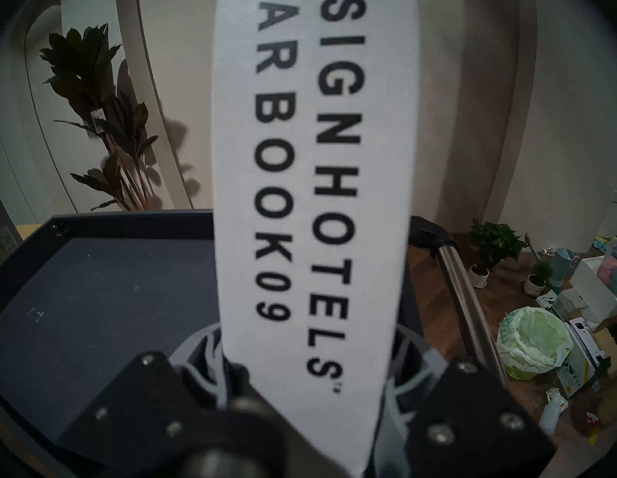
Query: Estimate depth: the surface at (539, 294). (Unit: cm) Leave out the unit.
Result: 119.1
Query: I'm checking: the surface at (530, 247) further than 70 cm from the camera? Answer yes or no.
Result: yes
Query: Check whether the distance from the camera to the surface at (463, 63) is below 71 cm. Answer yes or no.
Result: no
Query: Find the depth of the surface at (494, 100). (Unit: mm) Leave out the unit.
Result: 1228
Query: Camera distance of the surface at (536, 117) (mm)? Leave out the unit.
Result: 1064
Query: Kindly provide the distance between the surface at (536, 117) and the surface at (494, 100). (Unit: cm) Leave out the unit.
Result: 25.5
